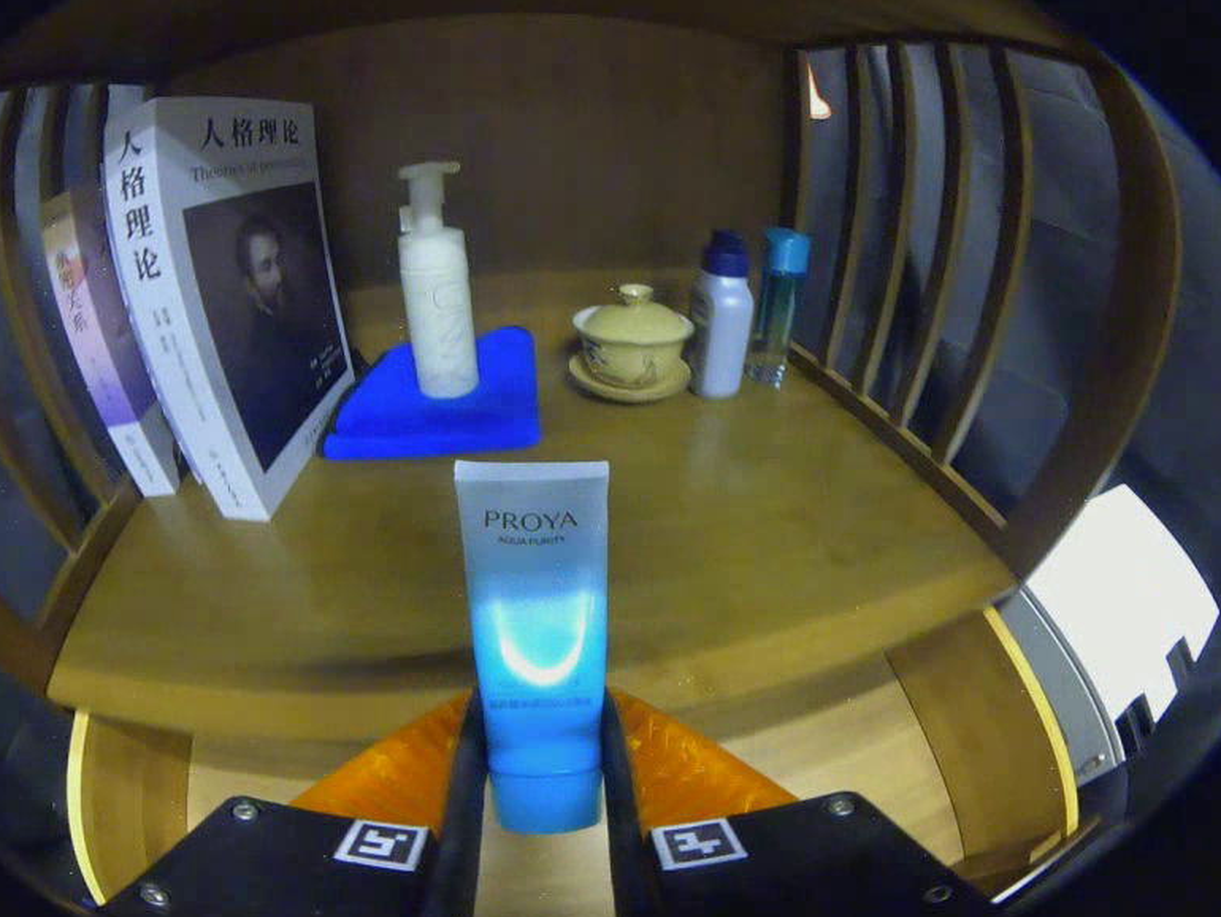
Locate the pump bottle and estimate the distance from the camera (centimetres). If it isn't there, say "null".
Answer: 438,289, 29 cm
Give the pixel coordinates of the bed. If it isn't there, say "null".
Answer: null
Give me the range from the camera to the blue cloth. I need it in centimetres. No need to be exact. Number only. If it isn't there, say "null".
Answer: 32
